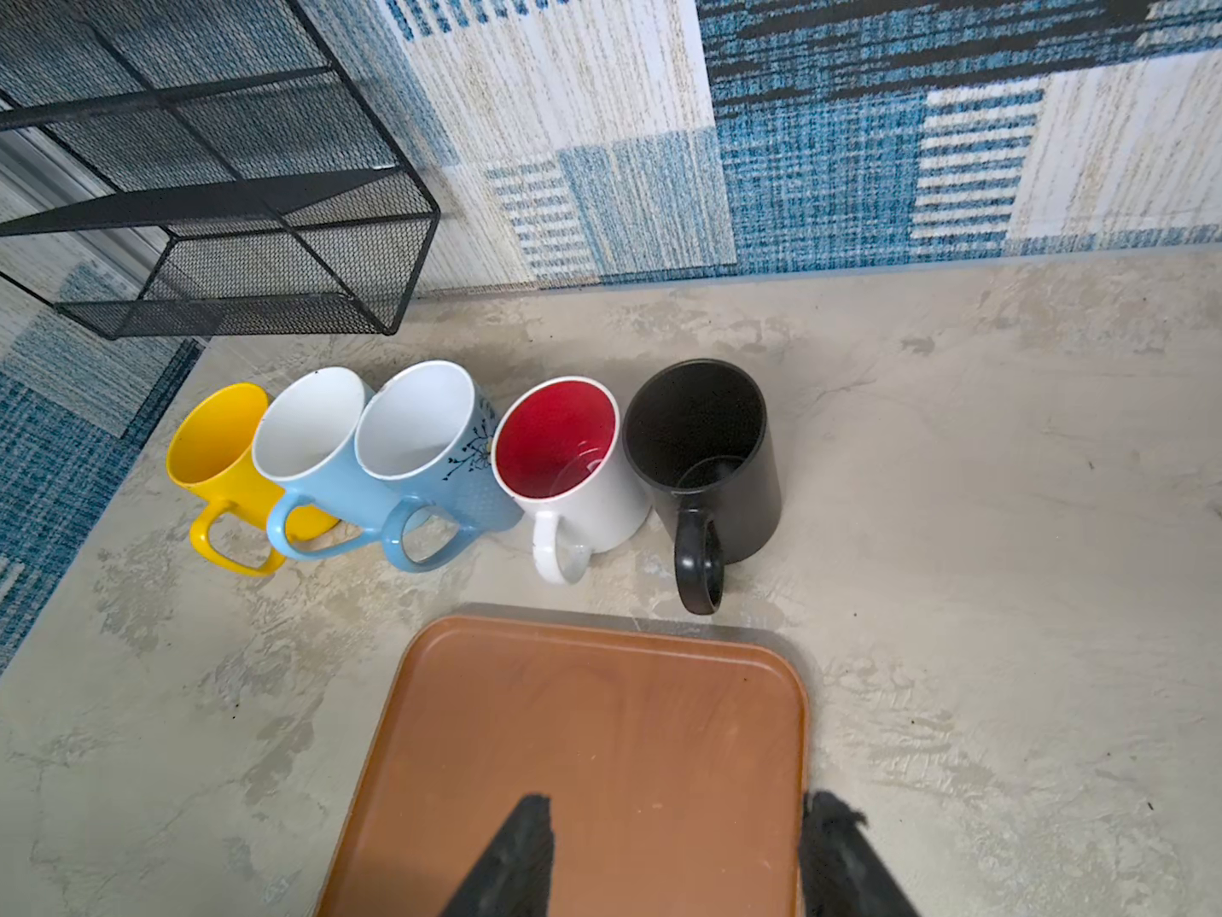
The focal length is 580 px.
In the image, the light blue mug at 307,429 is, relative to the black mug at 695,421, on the left.
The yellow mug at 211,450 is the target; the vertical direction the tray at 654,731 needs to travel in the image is up.
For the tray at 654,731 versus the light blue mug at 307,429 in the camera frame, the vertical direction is down.
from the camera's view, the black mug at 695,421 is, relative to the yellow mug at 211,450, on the right.
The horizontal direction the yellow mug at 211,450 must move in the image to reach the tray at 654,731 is right.
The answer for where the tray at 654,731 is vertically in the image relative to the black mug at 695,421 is down.
